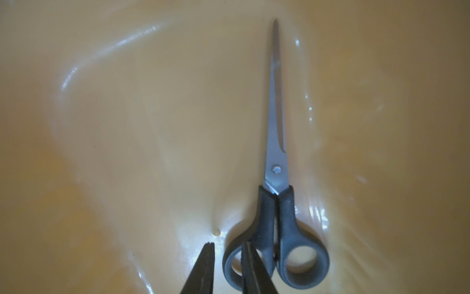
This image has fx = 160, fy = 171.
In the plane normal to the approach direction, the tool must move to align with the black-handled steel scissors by 2.5 centimeters right and 2.7 centimeters up.
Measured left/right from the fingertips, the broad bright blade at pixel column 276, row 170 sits 2.5 centimeters right.
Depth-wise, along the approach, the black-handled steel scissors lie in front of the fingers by 1.2 centimeters.
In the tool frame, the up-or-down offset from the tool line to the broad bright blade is 3.9 centimeters up.
